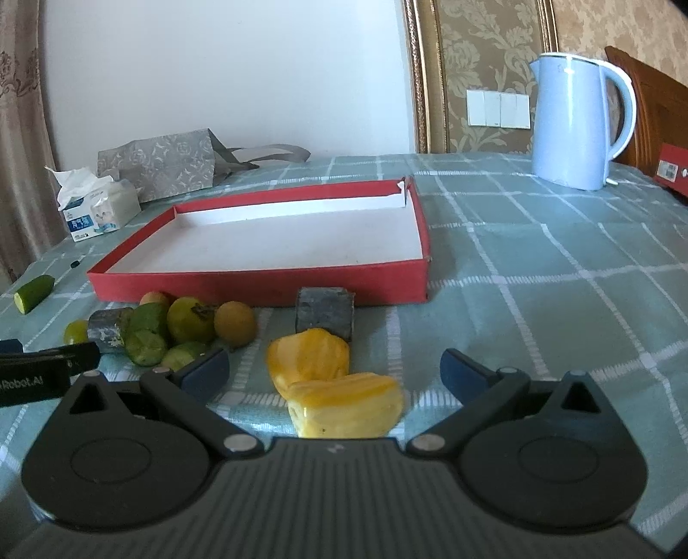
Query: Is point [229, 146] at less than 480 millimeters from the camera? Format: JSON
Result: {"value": false}
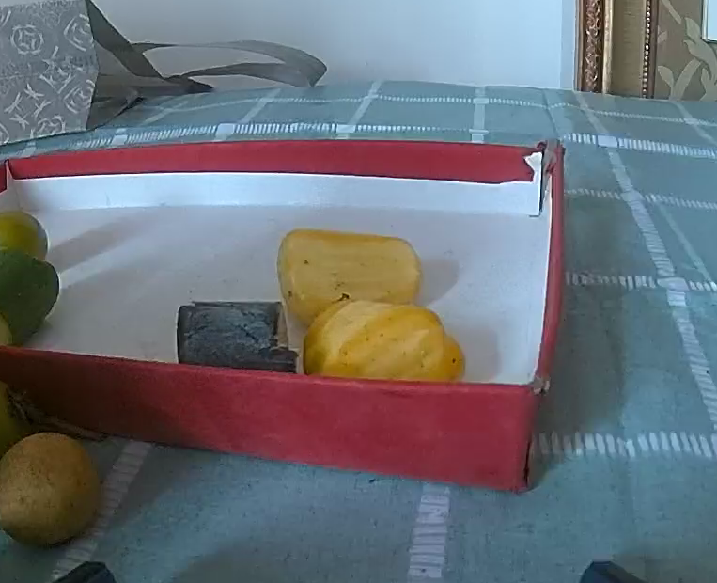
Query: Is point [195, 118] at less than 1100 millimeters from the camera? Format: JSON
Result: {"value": true}
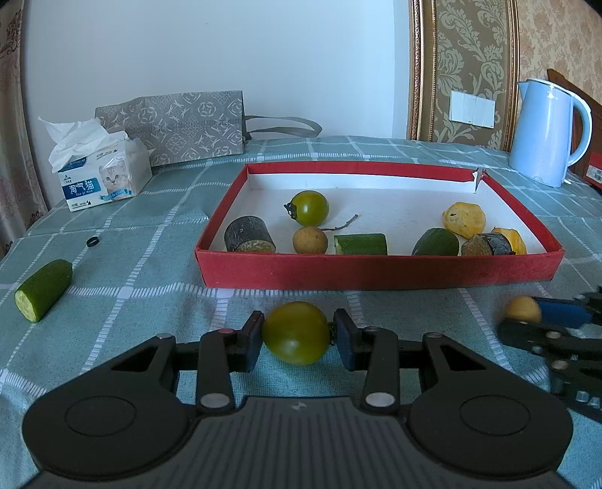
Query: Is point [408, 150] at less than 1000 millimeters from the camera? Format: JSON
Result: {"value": true}
